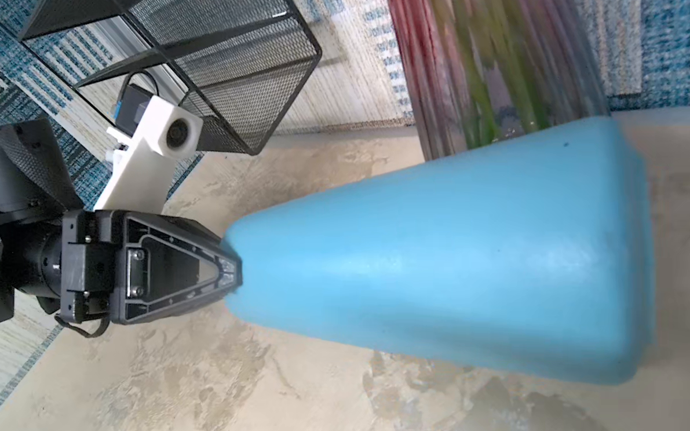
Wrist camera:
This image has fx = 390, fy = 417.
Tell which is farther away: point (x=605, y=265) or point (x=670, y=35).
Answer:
Point (x=670, y=35)
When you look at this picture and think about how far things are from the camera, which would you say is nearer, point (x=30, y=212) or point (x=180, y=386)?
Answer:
Point (x=30, y=212)
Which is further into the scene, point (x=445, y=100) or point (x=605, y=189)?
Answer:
Point (x=445, y=100)
